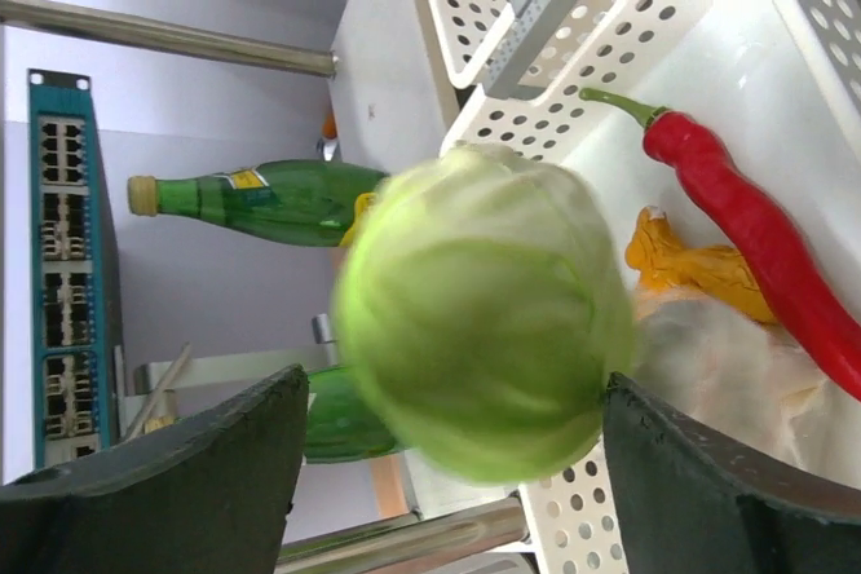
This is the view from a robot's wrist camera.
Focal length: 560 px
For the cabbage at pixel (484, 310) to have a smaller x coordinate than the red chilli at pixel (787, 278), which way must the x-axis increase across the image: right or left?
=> right
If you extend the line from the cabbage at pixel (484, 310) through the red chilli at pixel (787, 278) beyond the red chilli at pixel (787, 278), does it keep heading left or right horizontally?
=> right
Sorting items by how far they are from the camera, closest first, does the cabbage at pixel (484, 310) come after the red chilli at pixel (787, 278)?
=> no
